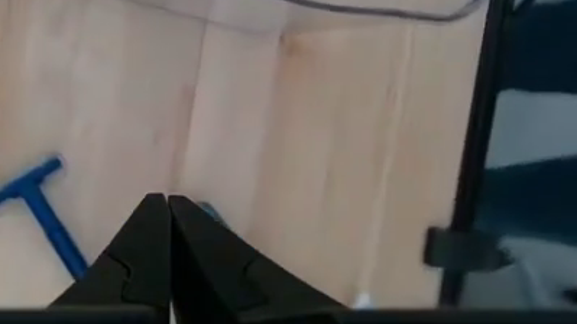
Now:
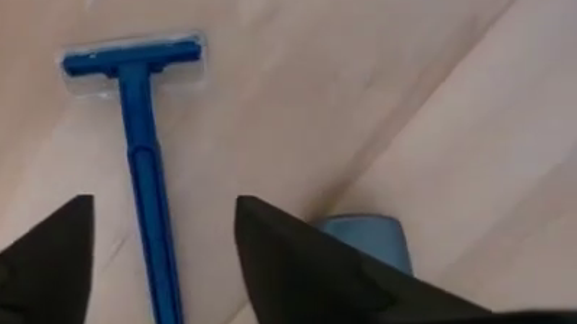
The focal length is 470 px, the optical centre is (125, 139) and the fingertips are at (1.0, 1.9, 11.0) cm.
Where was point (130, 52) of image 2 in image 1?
[23, 177]
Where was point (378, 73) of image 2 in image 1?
[158, 131]
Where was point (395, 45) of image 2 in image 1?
[157, 114]
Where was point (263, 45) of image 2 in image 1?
[92, 143]
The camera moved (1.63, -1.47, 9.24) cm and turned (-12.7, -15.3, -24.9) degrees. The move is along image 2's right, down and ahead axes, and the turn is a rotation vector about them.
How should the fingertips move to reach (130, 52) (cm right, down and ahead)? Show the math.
In image 1: (23, 177)
Lens distortion: small
Corrected for the turn = (23, 177) rotated by (12.7, 15.3, 24.9) degrees = (162, 56)
Parallax in x = 162 - 130 = 32 px
Pixels from centre = 162 - 125 = 37 px
Depth = (focal length · move right - pixels from centre · move ahead) / parallax = (470 · 1.63 - 37 · 9.24) / 32 = (766.1 - 341.88) / 32 = 424.22 / 32 = 13.3 cm
Right of the camera = (x - centre x) · depth / focal length = (130 - 125) · 13.3 / 470 = 0.1 cm
Down from the camera = (y - centre y) · depth / focal length = (52 - 139) · 13.3 / 470 = -2.5 cm
From the fingertips = (right, down, depth) - fingertips = (0.1, -2.5, 13.3) - (1.0, 1.9, 11.0) = (-0.9, -4.4, 2.3) cm
Would closing now pinch that exact spot? no
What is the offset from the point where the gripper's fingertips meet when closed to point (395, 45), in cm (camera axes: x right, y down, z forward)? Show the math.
In image 1: (157, 114)
Lens distortion: small
Corrected for the turn = (157, 114) rotated by (12.7, 15.3, 24.9) degrees = (321, 51)
Parallax in x = 321 - 395 = -74 px
Pixels from centre = 321 - 125 = 196 px
Depth = (focal length · move right - pixels from centre · move ahead) / parallax = (470 · 1.63 - 196 · 9.24) / (-74) = (766.1 - 1811.04) / (-74) = -1044.94 / (-74) = 14.1 cm
Right of the camera = (x - centre x) · depth / focal length = (395 - 125) · 14.1 / 470 = 8.1 cm
Down from the camera = (y - centre y) · depth / focal length = (45 - 139) · 14.1 / 470 = -2.8 cm
From the fingertips = (right, down, depth) - fingertips = (8.1, -2.8, 14.1) - (1.0, 1.9, 11.0) = (7.1, -4.7, 3.1) cm
Would closing now pinch that exact spot? no
